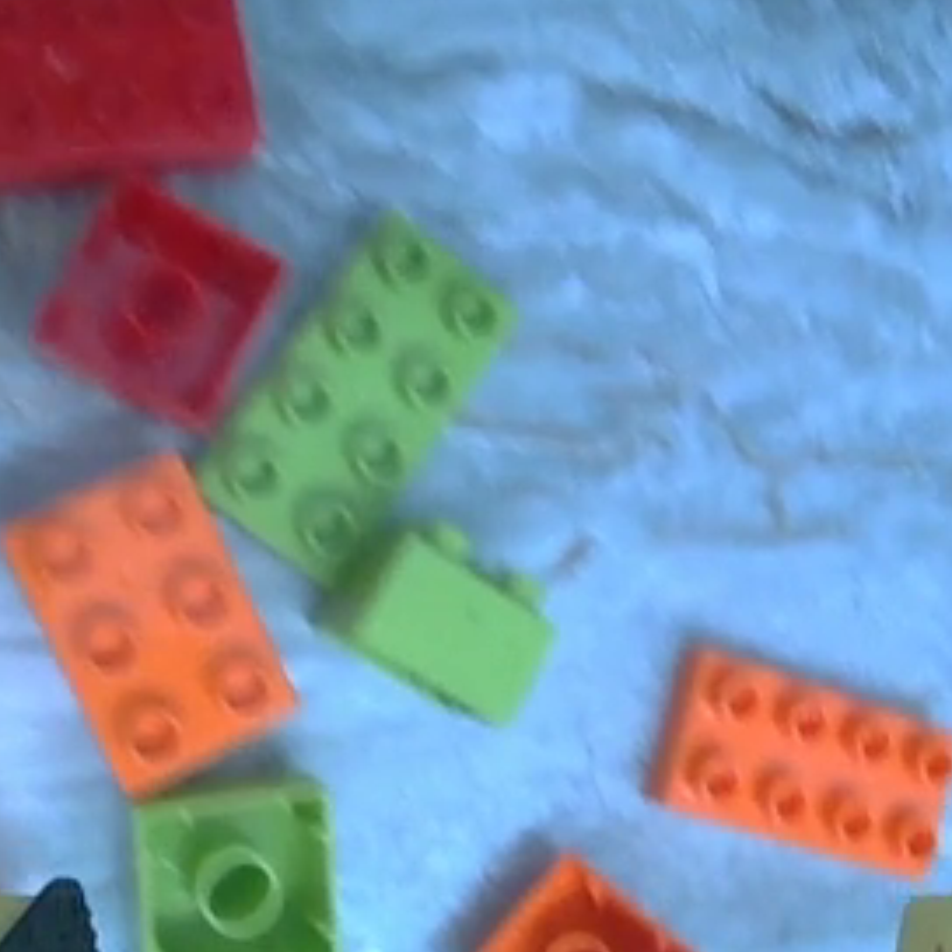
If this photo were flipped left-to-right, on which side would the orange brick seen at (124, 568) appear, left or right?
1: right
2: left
1
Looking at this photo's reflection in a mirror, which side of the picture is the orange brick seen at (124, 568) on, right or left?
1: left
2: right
2
